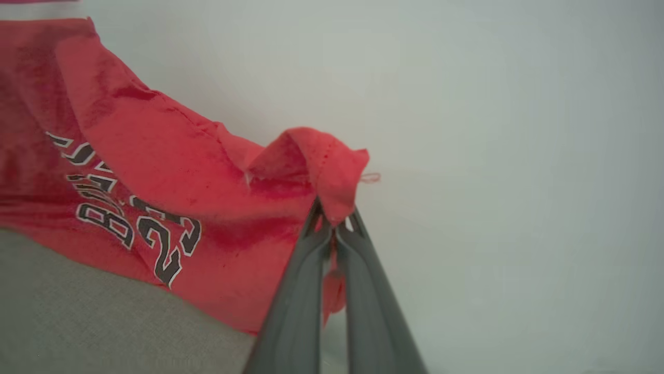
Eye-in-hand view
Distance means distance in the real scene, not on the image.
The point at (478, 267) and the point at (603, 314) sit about 14.3 cm from each other.
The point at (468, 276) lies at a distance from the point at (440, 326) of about 10.8 cm.
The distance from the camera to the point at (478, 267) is 30.2 cm.
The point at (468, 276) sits 31.2 cm from the camera.
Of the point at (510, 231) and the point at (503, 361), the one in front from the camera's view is the point at (510, 231).
